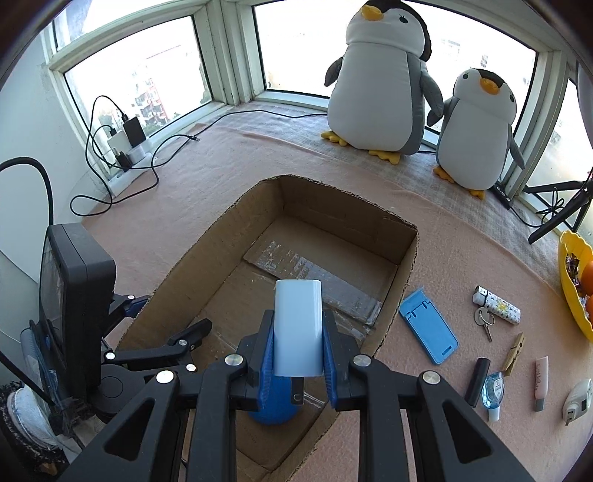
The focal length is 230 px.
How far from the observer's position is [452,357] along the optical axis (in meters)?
0.175

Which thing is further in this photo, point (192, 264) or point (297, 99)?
point (297, 99)

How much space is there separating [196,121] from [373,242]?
1.838ft

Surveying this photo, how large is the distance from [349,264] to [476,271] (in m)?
0.169

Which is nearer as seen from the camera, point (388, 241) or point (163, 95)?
point (388, 241)

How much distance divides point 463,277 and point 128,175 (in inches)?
23.95

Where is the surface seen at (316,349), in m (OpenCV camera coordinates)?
(0.009, 0.043, 0.101)

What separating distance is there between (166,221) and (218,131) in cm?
27.4

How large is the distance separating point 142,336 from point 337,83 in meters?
0.445

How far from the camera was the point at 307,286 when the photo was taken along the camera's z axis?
0.115m

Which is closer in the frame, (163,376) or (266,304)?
(163,376)

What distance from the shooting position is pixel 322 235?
258 millimetres

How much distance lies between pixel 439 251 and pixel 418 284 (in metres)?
0.058

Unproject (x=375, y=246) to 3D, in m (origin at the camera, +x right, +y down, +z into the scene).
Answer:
(0.082, -0.012, 0.232)

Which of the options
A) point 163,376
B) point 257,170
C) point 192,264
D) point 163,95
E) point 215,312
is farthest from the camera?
point 163,95

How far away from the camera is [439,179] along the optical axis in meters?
0.315

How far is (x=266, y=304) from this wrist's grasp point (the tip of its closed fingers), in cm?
9.7

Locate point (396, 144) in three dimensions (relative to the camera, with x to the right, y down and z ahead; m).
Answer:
(0.162, -0.186, 0.319)

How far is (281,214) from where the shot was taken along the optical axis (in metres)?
0.278

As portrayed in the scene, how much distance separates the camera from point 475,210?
275 mm

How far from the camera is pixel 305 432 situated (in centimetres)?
15.1

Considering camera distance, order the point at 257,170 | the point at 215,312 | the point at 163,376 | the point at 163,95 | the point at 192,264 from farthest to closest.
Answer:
the point at 163,95, the point at 257,170, the point at 215,312, the point at 192,264, the point at 163,376

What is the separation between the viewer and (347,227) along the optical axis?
23.9cm

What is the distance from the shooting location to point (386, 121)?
295 mm

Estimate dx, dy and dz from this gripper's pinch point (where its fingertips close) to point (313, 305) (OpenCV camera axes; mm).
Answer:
(7, -13, -19)

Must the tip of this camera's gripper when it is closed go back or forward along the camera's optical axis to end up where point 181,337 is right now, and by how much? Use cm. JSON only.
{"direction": "forward", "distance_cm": 3.1}

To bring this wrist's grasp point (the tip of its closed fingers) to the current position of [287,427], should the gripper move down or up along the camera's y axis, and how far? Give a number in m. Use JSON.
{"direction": "down", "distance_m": 0.107}
